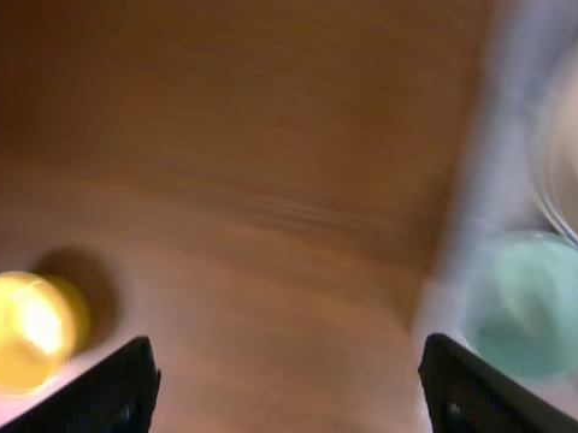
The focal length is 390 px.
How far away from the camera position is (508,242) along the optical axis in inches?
14.50

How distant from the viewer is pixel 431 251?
0.377 m

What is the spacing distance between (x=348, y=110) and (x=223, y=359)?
28.3cm

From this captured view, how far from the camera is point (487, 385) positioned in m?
0.067

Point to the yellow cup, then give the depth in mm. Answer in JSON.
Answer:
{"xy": [13, 330], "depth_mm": 432}

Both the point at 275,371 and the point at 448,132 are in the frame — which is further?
the point at 275,371

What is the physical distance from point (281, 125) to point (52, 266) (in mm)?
290

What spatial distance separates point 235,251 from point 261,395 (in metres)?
0.151

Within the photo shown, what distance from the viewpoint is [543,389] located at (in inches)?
14.58

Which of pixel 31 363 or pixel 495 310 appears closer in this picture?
pixel 495 310

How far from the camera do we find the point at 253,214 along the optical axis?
0.396 m

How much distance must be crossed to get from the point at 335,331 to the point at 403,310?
7.1 centimetres

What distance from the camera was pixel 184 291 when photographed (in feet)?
1.338

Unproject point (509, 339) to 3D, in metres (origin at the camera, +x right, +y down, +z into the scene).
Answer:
(0.209, 0.117, 0.364)

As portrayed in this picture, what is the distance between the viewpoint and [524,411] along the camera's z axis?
0.058 m

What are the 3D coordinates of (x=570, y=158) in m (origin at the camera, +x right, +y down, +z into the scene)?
(0.248, -0.052, 0.339)

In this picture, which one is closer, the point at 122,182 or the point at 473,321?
the point at 473,321

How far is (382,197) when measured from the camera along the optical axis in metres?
0.380
